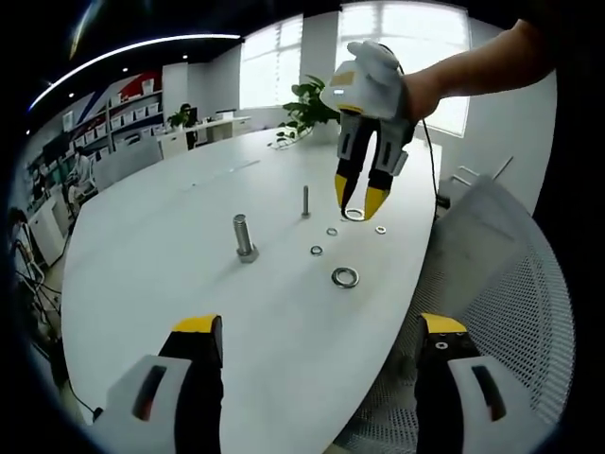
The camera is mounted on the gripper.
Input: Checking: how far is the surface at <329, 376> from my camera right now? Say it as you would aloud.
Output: fifteen centimetres
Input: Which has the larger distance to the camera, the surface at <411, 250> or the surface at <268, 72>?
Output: the surface at <268, 72>
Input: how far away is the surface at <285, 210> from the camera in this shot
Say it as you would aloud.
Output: thirty-nine centimetres
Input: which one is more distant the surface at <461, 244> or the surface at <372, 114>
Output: the surface at <461, 244>
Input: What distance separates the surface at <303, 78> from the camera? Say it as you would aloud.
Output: two hundred forty-two centimetres
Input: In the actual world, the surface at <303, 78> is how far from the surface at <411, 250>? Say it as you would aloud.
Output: three hundred twenty centimetres
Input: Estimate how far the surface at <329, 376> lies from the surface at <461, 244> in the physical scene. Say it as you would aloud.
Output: twenty-seven centimetres
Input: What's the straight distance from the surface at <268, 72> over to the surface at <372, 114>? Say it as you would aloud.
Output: three hundred eighty-three centimetres
